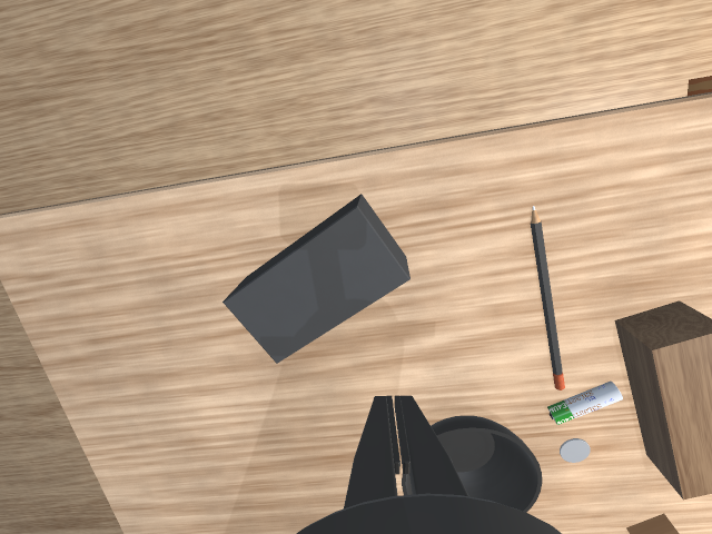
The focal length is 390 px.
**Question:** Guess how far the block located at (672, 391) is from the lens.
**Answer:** around 247 millimeters

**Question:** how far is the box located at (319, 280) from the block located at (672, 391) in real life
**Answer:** around 235 millimeters

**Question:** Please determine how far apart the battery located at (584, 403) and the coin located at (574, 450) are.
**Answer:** around 55 millimeters

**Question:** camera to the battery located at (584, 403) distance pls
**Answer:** around 287 millimeters

